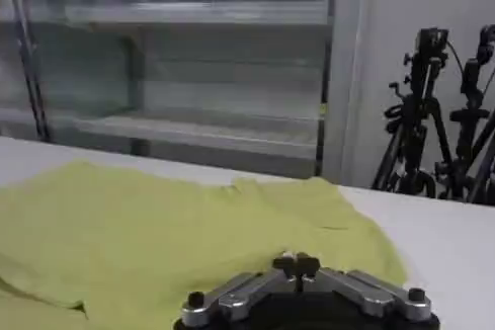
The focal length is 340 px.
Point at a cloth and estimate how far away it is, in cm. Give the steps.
Position in the image: (95, 241)
Edges: (6, 293), (338, 192)
Size in the image = √((338 − 6)² + (293 − 192)²) = 347 px
Physical size ≈ 38.1 cm
Depth = focal length × physical size ÷ size in the image = 340 × 38.1 ÷ 347 = 37.3 cm
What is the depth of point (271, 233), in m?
0.369
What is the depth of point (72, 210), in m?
0.406
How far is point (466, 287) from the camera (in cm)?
29.4
